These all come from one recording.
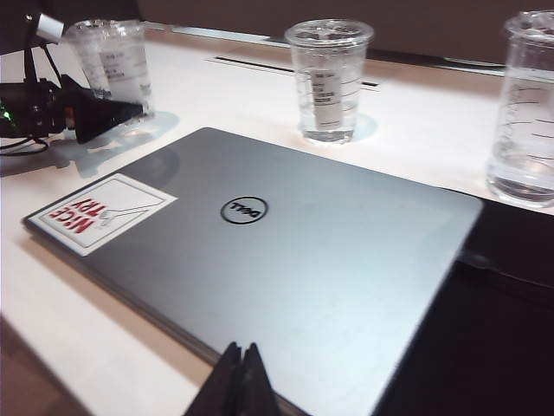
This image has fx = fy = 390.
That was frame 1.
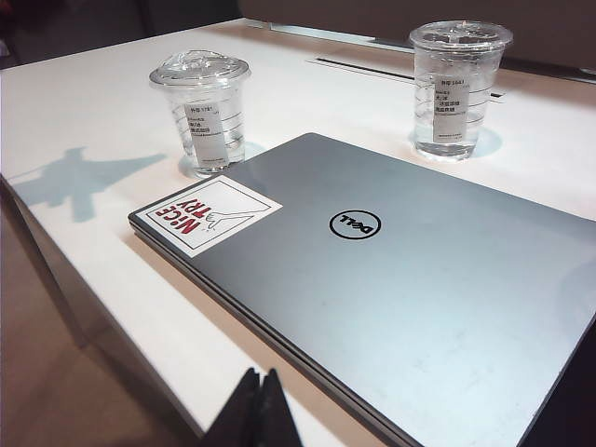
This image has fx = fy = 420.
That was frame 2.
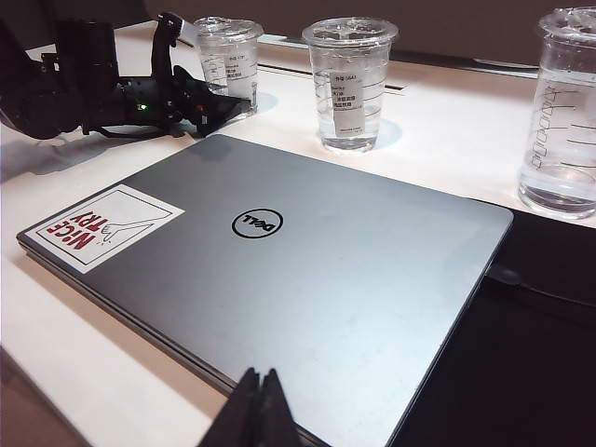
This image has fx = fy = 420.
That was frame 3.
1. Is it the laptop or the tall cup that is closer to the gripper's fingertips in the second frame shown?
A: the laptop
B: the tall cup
A: the laptop
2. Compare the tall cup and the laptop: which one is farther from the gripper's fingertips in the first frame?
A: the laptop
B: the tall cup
B: the tall cup
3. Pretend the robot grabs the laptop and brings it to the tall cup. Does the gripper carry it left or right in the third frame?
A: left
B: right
B: right
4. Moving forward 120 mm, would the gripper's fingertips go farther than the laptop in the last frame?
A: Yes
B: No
B: No
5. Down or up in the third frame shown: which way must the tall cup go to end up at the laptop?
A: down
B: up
A: down
